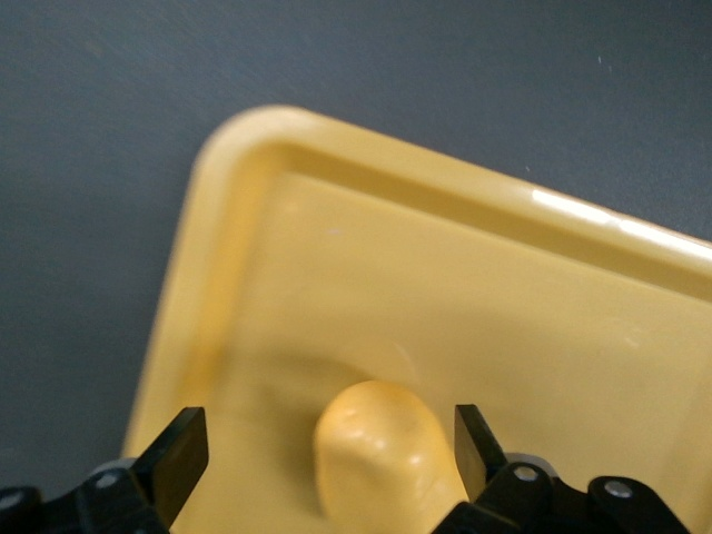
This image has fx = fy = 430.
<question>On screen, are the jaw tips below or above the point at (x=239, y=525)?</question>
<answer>above</answer>
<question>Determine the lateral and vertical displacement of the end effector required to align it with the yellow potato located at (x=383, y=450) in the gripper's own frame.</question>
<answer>right 20 mm / down 11 mm</answer>
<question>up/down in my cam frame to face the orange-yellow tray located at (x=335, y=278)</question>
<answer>up</answer>
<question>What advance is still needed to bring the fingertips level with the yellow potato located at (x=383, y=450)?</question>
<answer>roughly 10 mm</answer>
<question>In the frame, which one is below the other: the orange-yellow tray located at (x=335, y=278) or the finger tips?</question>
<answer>the finger tips</answer>
